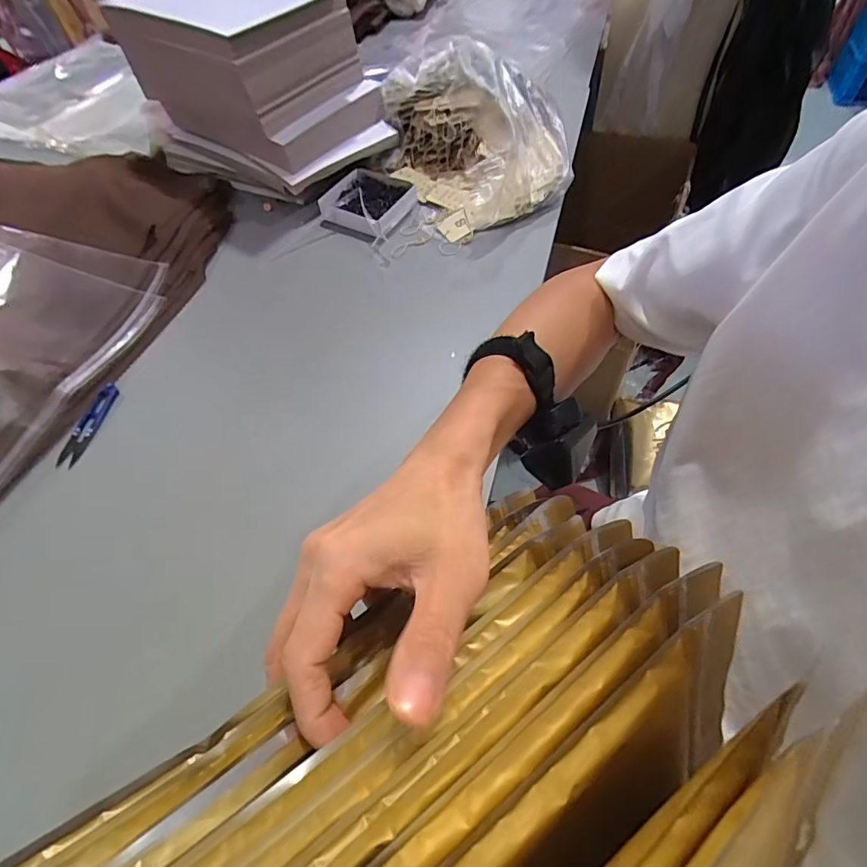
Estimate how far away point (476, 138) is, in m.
0.656
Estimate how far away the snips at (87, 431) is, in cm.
53.9
